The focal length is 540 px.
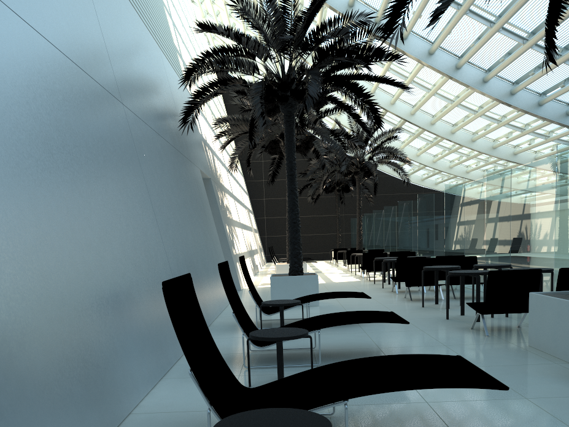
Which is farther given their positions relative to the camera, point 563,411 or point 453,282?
point 453,282

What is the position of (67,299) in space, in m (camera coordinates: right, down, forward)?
(-1.53, 0.60, 3.75)

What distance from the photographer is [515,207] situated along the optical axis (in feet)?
35.5

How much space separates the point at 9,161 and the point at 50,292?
0.88 m

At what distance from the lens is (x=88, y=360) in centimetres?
375

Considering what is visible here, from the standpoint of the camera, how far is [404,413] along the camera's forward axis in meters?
3.93

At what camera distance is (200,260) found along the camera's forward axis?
9.80 m

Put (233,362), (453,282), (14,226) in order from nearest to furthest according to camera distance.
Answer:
1. (14,226)
2. (233,362)
3. (453,282)

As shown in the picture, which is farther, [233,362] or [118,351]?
[233,362]

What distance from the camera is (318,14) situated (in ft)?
64.9

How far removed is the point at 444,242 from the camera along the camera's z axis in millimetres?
15614

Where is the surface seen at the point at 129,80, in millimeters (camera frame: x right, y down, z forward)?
(-2241, -1889, 8244)

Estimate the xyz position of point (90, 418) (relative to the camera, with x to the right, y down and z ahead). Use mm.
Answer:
(-1326, 1380, 3479)

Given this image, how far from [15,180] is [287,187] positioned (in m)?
8.36

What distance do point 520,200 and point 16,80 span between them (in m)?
9.23

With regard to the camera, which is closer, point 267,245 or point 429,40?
point 429,40

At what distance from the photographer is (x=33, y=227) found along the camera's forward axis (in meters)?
3.60

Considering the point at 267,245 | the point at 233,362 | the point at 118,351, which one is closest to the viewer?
the point at 118,351

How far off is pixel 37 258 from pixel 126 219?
7.73 feet

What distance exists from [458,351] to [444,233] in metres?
9.95

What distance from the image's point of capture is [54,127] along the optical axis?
459cm

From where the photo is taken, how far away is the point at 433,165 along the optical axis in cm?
2981

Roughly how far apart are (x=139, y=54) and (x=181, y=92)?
463cm
